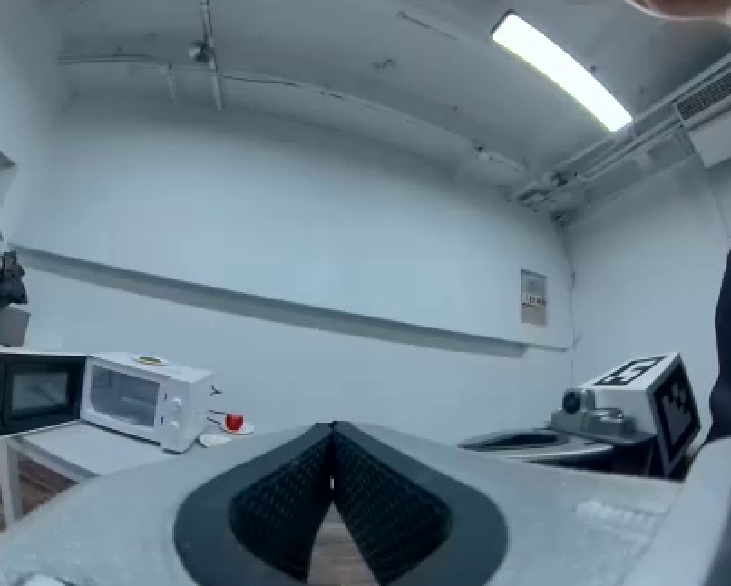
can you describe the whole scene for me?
the gripper's dark fingers fill the bottom of the view, with a plain pale wall behind them. on the left there's an open appliance on a white table with some small items nearby, and on the right there's a box covered in black and white marker patterns. a bright light and some pipes run along the ceiling.

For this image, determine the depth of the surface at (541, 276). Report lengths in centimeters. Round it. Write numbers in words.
two hundred eighty-one centimetres

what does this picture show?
it's a wide view from a gripper camera of a pale room with kitchen items off to one side and a box with black and white markers on the other.

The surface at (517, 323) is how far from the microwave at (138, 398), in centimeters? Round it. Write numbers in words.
two hundred ninety-nine centimetres

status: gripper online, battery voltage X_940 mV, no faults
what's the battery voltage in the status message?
the battery voltage is X_940 mV.

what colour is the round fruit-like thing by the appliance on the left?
red

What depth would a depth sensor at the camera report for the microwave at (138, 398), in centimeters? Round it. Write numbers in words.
ninety-one centimetres

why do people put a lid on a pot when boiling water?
it traps the heat so the water boils faster.

